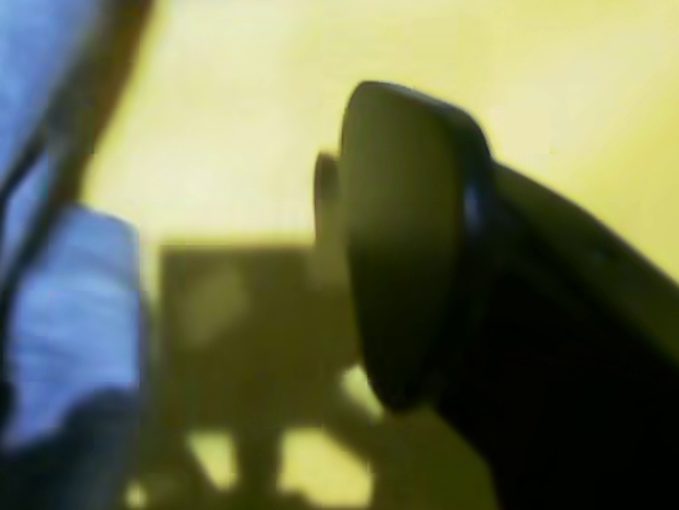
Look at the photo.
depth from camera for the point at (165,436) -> roughly 16.8 cm
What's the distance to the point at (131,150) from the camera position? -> roughly 16.3 cm
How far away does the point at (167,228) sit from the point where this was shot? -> roughly 16.6 cm
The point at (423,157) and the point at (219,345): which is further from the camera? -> the point at (219,345)
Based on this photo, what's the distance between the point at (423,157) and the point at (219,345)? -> roughly 9.0 cm
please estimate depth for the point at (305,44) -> roughly 17.5 cm
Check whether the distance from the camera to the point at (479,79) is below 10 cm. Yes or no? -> no
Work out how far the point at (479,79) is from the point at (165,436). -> roughly 10.7 cm
